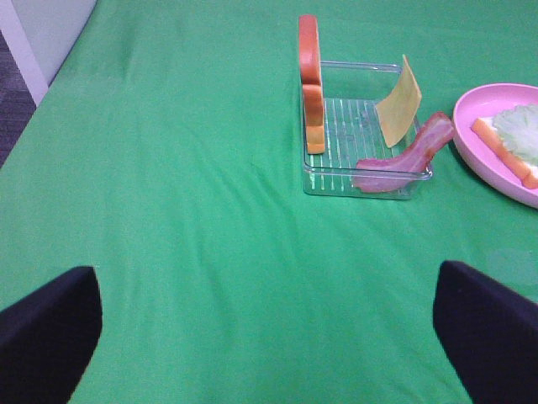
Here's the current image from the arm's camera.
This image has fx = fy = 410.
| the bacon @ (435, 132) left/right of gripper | right |
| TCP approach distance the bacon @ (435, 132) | 31.6 cm |
